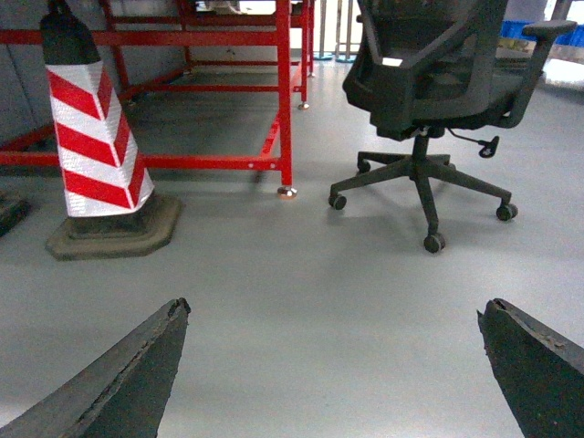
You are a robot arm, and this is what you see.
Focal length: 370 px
Q: Given the spot at pixel (397, 166) and the spot at pixel (67, 134), return the one farther from the camera.
A: the spot at pixel (397, 166)
Q: Is the spot at pixel (133, 393) nearer to the camera than the spot at pixel (353, 232), or the other way round?
A: the spot at pixel (133, 393)
Q: Camera distance of the spot at pixel (510, 335), in centimeters? A rough figure will do. Say it as you would aloud.
A: nine centimetres
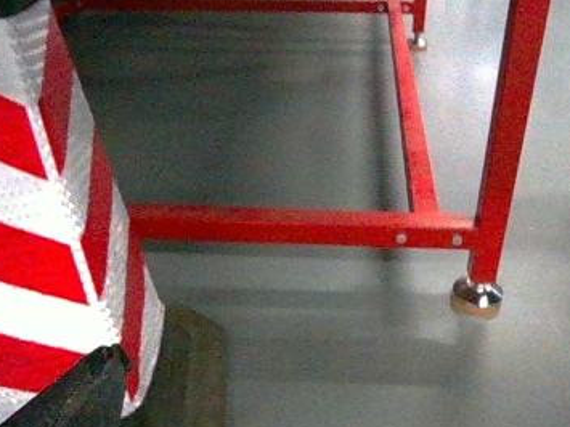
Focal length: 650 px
Q: Given the spot at pixel (480, 211) and the spot at pixel (84, 137), return the one farther from the camera.
A: the spot at pixel (480, 211)
Q: Camera distance of the spot at pixel (248, 329), in centimeters? A rough figure will do. Say it as you would aloud.
A: ninety-six centimetres
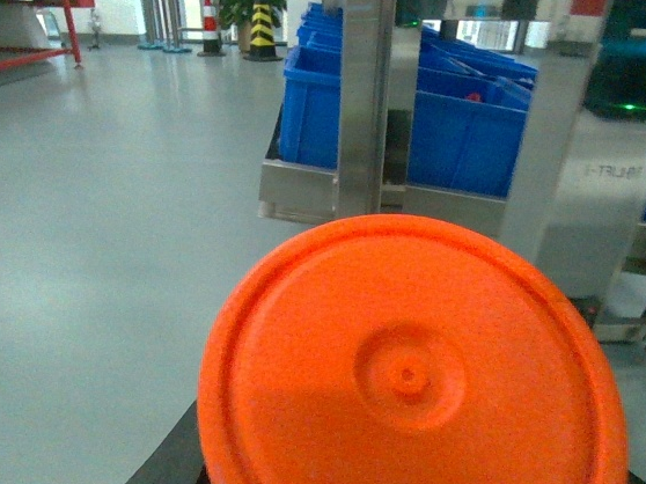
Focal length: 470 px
Q: Given the spot at pixel (261, 385) and the spot at pixel (344, 145), return the one farther from the camera.
A: the spot at pixel (344, 145)
Q: Camera distance of the spot at pixel (552, 402), in centimeters? A rough figure will do. Say it as you would aloud.
A: six centimetres
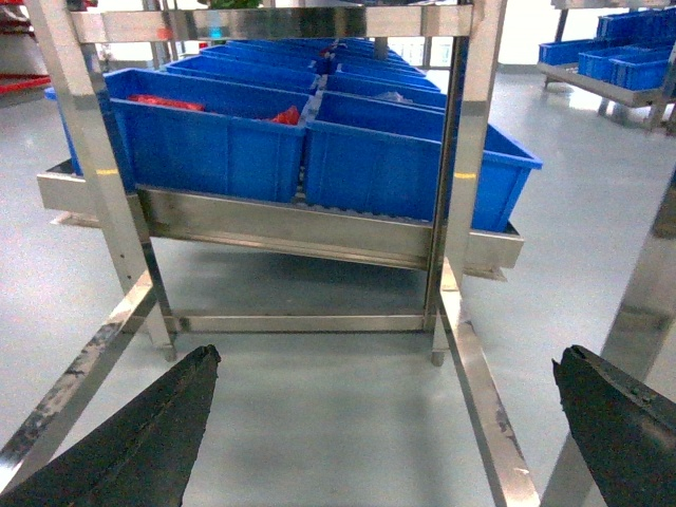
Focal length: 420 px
Q: Given the spot at pixel (452, 136) and the spot at pixel (94, 437), return the one farther from the camera.
A: the spot at pixel (452, 136)
Q: Camera distance of the spot at pixel (606, 363), in centimeters? A rough figure will do. Say it as you would aloud.
A: nine centimetres
